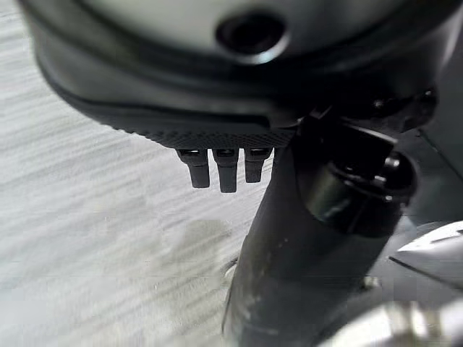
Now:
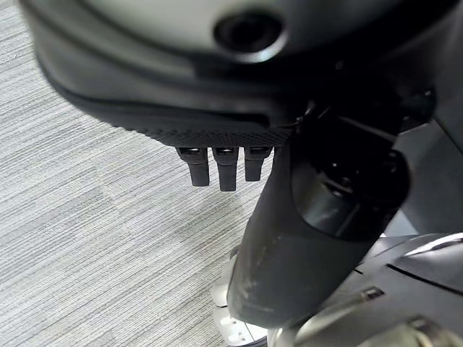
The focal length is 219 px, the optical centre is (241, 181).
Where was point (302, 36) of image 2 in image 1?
on the gripper
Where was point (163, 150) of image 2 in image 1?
hidden
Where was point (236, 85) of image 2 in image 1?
on the gripper
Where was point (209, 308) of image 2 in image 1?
hidden
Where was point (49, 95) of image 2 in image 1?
hidden
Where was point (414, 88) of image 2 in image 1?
on the gripper
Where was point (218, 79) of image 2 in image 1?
on the gripper
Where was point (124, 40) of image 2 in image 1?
on the gripper
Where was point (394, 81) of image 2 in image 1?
on the gripper
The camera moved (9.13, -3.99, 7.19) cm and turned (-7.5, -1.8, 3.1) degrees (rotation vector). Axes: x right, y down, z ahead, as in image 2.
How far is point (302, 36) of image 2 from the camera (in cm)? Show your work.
Same point in image 1: it moves with the camera, so can't triangulate
Depth ≈ 4.8 cm
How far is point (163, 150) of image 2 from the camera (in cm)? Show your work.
Same point in image 1: hidden, so can't triangulate
Depth ≈ 56.6 cm
